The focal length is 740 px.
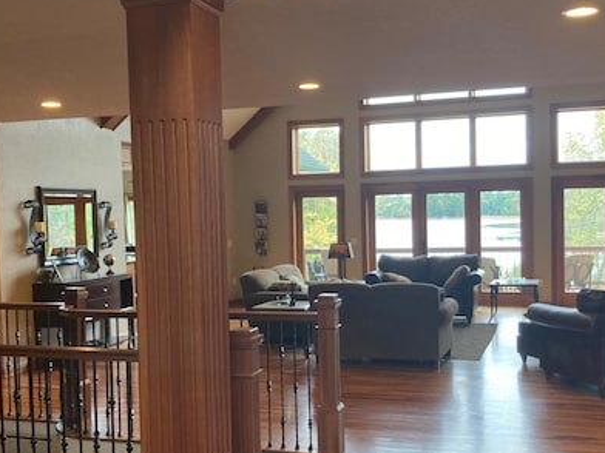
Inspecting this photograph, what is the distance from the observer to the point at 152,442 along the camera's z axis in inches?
118

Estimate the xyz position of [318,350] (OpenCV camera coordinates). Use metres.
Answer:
(0.11, 0.83, 4.93)

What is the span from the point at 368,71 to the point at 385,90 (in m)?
0.80

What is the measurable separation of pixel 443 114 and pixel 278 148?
3.09 meters

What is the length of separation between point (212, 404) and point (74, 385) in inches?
124

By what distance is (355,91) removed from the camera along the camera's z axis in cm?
588

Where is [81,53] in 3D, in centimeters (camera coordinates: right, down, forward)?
(-130, -101, 439)

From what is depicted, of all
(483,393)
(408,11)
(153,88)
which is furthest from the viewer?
(483,393)

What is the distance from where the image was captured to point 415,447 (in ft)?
16.3

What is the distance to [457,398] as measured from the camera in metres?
6.27

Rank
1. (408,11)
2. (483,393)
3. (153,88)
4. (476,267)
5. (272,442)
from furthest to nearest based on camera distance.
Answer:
1. (476,267)
2. (483,393)
3. (272,442)
4. (408,11)
5. (153,88)

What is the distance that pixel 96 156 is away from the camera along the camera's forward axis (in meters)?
9.29

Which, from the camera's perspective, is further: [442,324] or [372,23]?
[442,324]

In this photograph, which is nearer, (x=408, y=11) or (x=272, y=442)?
(x=408, y=11)

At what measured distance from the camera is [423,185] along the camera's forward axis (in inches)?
503

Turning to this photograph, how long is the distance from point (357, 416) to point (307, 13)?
337 cm

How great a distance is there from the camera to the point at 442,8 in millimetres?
3519

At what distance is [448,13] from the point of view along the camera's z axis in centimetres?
361

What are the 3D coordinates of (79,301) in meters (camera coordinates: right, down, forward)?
(-1.80, 0.61, 5.98)

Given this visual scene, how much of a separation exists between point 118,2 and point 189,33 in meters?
0.60

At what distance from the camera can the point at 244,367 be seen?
11.2ft

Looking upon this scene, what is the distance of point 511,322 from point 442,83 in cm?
569
